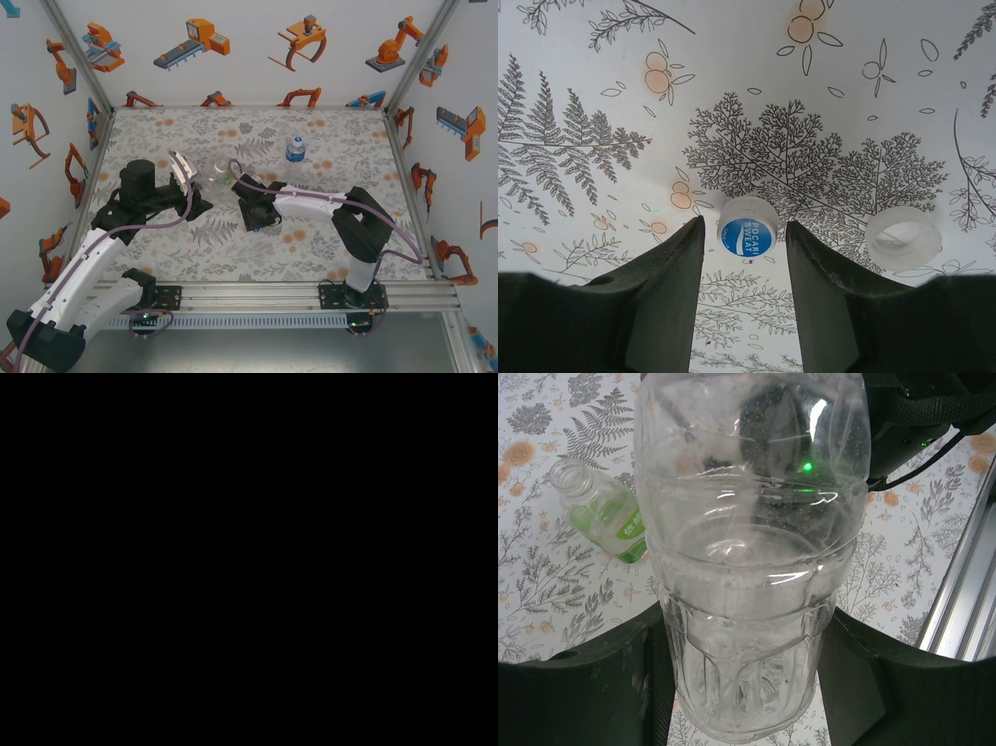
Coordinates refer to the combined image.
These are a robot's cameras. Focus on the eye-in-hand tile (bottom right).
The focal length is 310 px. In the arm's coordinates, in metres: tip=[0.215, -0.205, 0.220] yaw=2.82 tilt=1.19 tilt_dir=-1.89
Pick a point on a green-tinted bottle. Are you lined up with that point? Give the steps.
Green-tinted bottle: at (603, 509)
Where the gripper would land if lowered vertically: (749, 635)
Gap right in the picture ≈ -0.125 m
Gap up in the picture ≈ 0.093 m
Picture right, in the arm's axes = (cos(yaw), sin(yaw)) = (cos(2.82), sin(2.82)) = (-0.949, 0.316)
Picture up, in the arm's axes = (-sin(yaw), cos(yaw)) = (-0.316, -0.949)
Move = gap right × picture right + gap up × picture up = -0.125 × (-0.949, 0.316) + 0.093 × (-0.316, -0.949) = (0.089, -0.128) m
New position = tip + move = (0.215, -0.205) + (0.089, -0.128) = (0.304, -0.333) m
Distance to move = √(0.089² + (-0.128)²) = 0.156 m
Lined up (within 0.02 m)? 0.156 ≥ 0.02, so no
